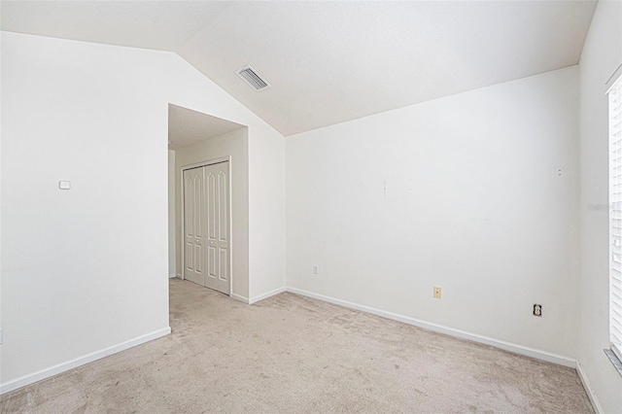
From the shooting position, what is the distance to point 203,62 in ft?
9.66

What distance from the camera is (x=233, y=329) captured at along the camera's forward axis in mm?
2893

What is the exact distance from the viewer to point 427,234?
289cm

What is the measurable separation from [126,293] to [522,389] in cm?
325

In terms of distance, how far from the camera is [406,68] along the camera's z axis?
253 centimetres

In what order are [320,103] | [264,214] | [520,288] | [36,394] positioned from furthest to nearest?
[264,214] → [320,103] → [520,288] → [36,394]

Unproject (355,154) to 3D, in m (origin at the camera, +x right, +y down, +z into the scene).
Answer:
(0.54, -0.65, 3.43)

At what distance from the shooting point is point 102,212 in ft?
7.89

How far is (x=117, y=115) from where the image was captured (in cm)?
249

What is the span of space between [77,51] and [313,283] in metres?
3.45

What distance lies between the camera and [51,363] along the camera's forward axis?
214cm

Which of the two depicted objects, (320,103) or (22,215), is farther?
(320,103)

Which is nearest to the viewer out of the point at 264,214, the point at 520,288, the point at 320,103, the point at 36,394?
the point at 36,394

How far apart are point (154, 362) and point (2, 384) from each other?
3.03ft

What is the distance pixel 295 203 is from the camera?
13.4 ft

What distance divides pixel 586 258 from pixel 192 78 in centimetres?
384

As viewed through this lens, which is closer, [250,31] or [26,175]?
[26,175]

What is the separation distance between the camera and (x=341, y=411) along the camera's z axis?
1742 mm

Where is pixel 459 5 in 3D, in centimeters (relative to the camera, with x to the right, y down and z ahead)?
(101, -137, 190)

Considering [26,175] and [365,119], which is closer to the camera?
[26,175]

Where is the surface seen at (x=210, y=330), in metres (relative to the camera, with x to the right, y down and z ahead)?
(-1.04, 1.28, 2.87)

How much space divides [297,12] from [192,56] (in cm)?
131

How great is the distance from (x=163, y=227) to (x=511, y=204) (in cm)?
326
